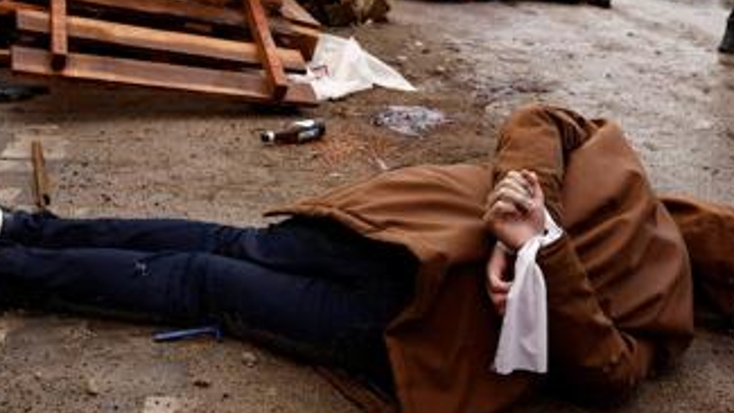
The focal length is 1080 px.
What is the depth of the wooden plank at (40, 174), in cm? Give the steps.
Endpoints: (36, 139), (43, 209)
Physical span ≈ 29.6 cm
Span in the image = √((43 − 36)² + (209 − 139)²) = 70 px
Distance = focal length × physical span ÷ span in the image = 1080 × 29.6 ÷ 70 = 456.7 cm
